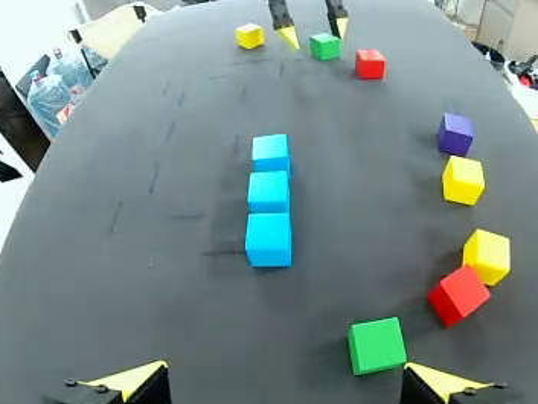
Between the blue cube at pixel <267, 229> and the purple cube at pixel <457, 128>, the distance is 8.4 inches.
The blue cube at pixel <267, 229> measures 1.3 inches across.
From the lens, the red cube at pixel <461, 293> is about 7.6 inches away.
